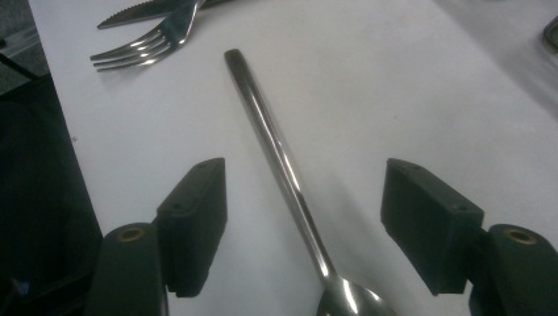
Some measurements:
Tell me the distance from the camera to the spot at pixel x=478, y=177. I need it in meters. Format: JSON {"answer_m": 0.130}
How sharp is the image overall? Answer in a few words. Slightly soft and grainy
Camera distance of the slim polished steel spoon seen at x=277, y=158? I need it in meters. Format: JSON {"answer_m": 0.143}
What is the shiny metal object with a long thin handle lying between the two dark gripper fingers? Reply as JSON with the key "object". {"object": "spoon"}
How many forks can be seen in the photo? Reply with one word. One
